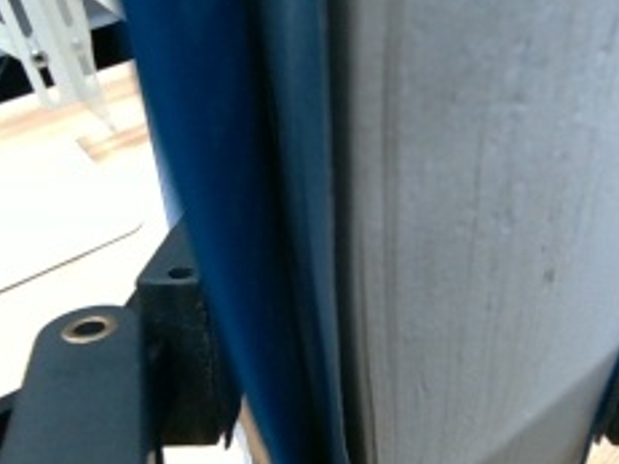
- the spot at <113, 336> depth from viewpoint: 74 mm
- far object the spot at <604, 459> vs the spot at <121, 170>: the spot at <121, 170>
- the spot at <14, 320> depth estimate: 270 mm
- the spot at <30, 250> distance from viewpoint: 309 mm
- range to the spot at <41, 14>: 353 mm
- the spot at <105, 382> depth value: 66 mm
